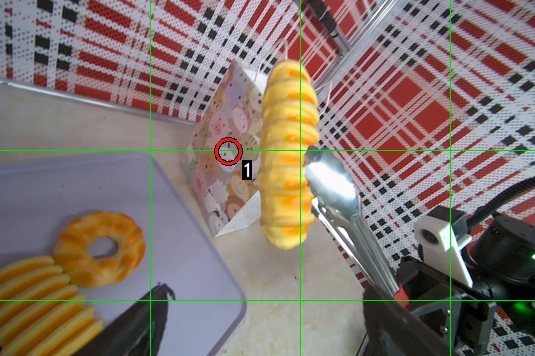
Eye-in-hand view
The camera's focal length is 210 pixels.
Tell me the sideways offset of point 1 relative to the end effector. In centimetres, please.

6.7 cm to the left.

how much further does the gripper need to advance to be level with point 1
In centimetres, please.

31.4 cm.

